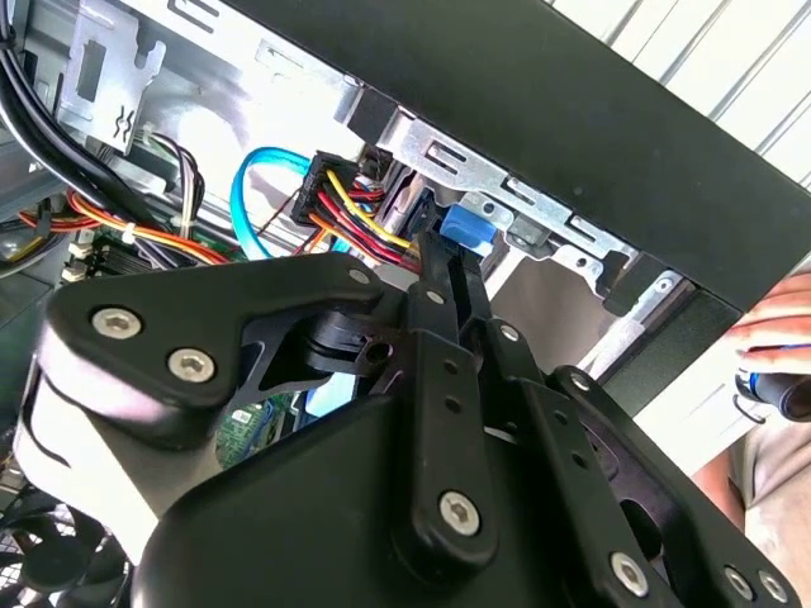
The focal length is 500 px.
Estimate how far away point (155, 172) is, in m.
0.304
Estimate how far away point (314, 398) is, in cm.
19.1
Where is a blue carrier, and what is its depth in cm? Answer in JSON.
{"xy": [465, 228], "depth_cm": 15.2}
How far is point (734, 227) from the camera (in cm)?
13.7
